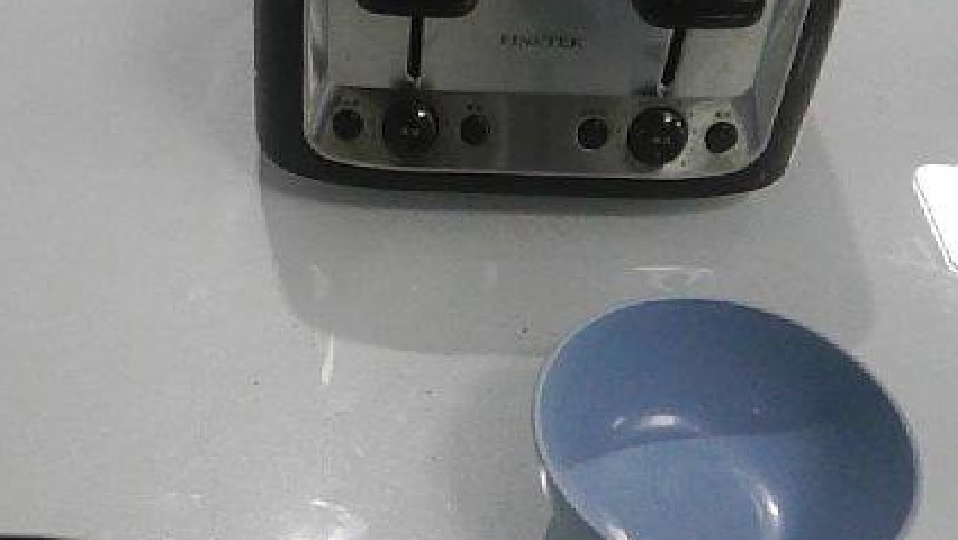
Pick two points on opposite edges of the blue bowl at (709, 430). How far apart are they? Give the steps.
Actual size ≈ 13.1 cm
Edges: (538, 395), (914, 487)
Size in the image = sqrt((914 - 538)^2 + (487 - 395)^2) = 387 px
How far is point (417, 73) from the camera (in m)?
0.50
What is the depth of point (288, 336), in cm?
49.3
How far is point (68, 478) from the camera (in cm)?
44.1
